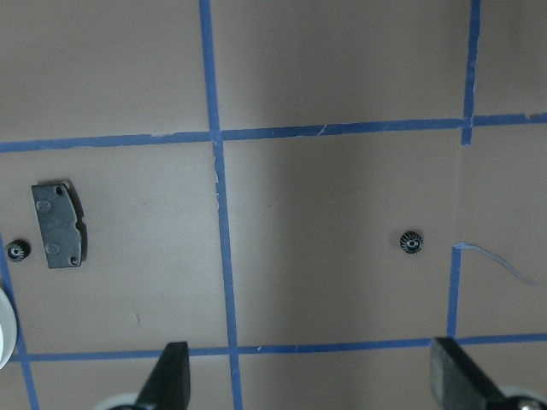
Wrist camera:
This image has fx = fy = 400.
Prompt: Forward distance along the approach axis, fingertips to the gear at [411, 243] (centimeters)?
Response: Approx. 25.0 cm.

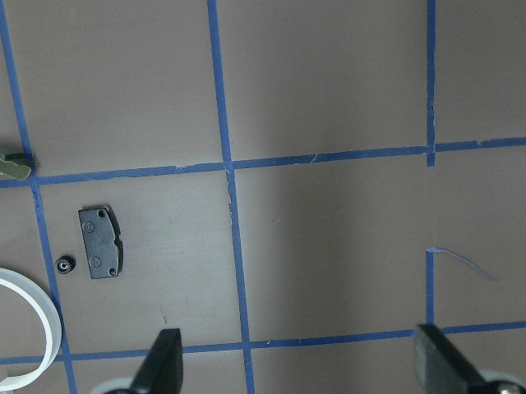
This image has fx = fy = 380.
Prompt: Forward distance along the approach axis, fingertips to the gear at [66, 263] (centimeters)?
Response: Approx. 30.8 cm.

